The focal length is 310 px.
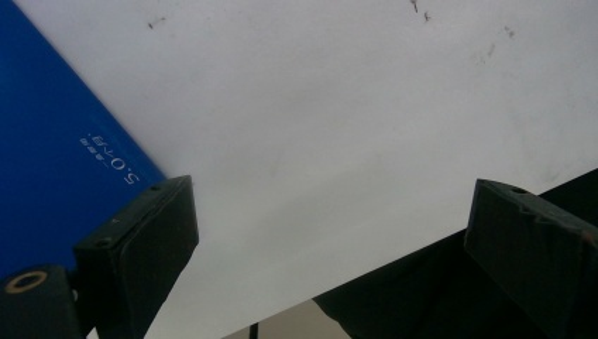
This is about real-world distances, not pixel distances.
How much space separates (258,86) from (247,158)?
0.05 meters

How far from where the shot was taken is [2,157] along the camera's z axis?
0.13 metres

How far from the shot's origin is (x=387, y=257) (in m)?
0.24

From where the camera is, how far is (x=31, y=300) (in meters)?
0.05

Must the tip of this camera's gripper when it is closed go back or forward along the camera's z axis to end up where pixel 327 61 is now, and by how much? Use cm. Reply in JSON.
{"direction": "forward", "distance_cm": 6.5}

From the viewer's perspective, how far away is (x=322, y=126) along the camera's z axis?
0.20m

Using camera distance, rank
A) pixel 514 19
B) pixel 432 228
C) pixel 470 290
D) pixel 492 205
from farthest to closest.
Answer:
pixel 470 290
pixel 432 228
pixel 514 19
pixel 492 205

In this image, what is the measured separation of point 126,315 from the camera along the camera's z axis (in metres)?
0.06

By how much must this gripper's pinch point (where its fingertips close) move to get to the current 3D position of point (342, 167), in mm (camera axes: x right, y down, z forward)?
(19, -9, 94)

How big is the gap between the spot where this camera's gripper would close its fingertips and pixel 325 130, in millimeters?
89

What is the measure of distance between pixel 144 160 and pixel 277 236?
0.10 metres

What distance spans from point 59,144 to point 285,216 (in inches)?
5.40

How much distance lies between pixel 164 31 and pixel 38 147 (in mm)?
84

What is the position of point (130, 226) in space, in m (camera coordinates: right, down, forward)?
(-0.038, 0.013, 0.068)

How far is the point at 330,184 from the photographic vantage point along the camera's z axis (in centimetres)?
21.2

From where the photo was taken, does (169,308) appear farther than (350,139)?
Yes

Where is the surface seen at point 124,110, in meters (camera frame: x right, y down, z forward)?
(-0.105, -0.035, 0.183)

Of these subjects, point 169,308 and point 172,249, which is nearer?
point 172,249

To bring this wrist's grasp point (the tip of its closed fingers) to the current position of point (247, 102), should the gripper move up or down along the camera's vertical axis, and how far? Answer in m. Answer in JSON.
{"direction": "up", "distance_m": 0.048}

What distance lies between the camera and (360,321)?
388 mm

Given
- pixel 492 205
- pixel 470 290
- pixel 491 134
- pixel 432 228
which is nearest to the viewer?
pixel 492 205

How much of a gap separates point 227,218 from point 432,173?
148 mm

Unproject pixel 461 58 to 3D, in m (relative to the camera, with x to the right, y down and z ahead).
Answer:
(0.097, -0.067, 0.182)

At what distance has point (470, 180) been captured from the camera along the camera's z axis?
0.22 metres

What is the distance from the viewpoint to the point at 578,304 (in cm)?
6.0

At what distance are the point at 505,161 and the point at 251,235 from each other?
7.39 inches
